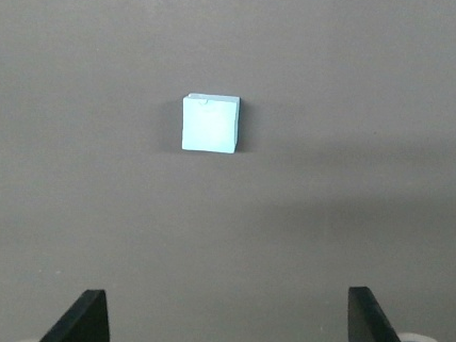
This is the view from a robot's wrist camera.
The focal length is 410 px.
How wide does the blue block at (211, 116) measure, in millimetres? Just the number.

62

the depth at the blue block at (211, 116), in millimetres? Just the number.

470

